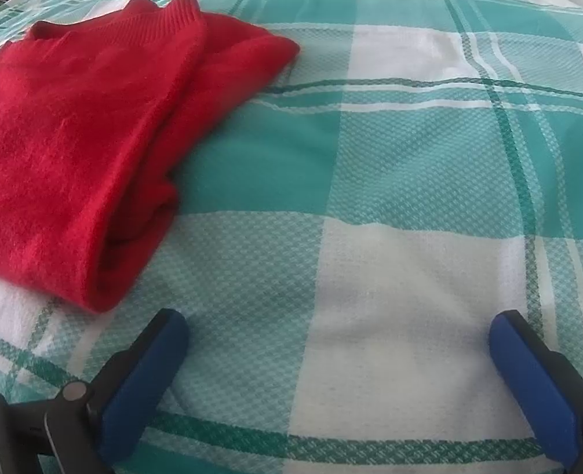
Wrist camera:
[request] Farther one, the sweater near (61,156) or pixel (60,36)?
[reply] Pixel (60,36)
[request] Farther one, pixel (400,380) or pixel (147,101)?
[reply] Pixel (147,101)
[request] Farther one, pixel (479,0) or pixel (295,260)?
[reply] Pixel (479,0)
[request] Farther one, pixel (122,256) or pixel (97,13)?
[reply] Pixel (97,13)
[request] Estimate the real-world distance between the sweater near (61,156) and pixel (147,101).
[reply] 4.7 cm
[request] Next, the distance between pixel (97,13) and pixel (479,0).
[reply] 42.6 cm
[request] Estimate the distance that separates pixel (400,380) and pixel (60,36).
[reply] 38.7 cm
